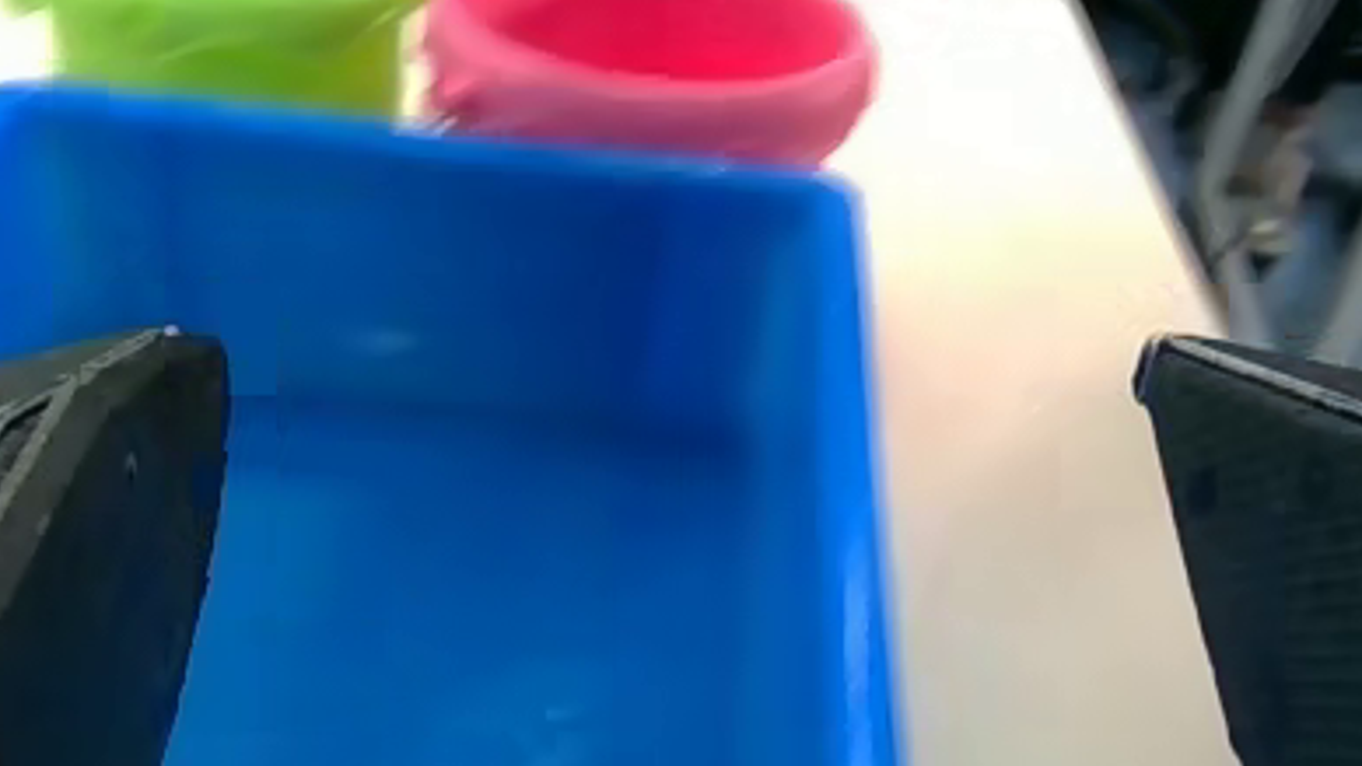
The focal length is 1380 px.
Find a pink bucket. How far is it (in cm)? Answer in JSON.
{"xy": [631, 22], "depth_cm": 39.0}
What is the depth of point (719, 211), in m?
0.298
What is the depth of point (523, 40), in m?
0.373
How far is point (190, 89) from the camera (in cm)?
33.3
